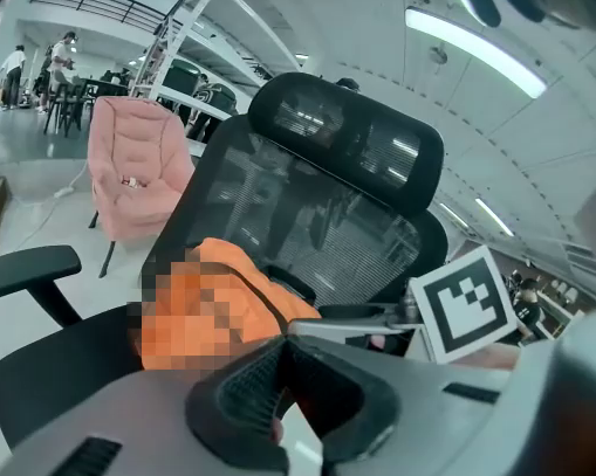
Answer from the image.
[INFO] the spot at (211, 105) camera range: 123 cm
[INFO] sensor-to-spot at (406, 223) distance: 30 cm
[INFO] distance between the spot at (406, 223) and the spot at (211, 105): 172 cm
